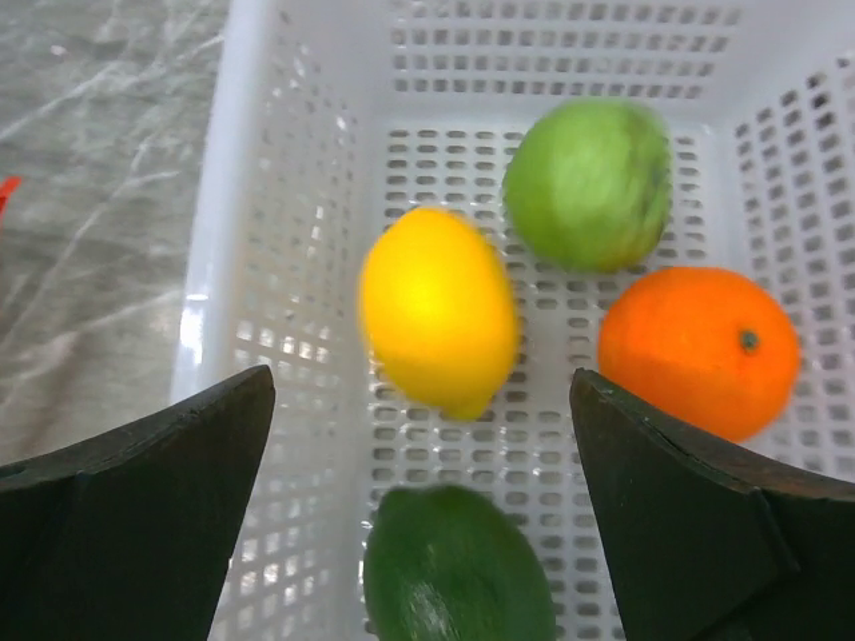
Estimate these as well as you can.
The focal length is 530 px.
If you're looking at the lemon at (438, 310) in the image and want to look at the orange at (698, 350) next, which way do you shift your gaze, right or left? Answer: right
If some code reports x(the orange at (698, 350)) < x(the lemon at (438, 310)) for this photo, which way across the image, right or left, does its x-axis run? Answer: left
